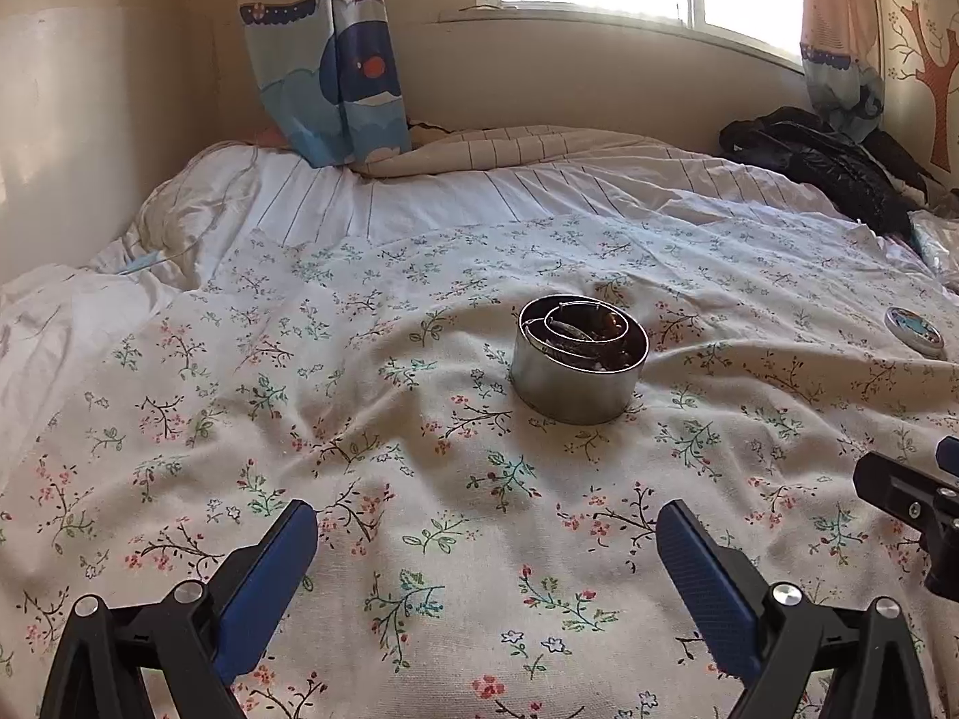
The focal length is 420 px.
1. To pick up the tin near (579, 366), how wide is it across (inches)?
3.6 in wide.
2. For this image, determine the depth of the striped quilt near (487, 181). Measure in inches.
The striped quilt near (487, 181) sits about 30.4 in away.
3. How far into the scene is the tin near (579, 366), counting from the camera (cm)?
The camera is 28.5 cm from the tin near (579, 366).
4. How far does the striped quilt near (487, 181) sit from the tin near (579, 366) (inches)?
approx 24.8 in
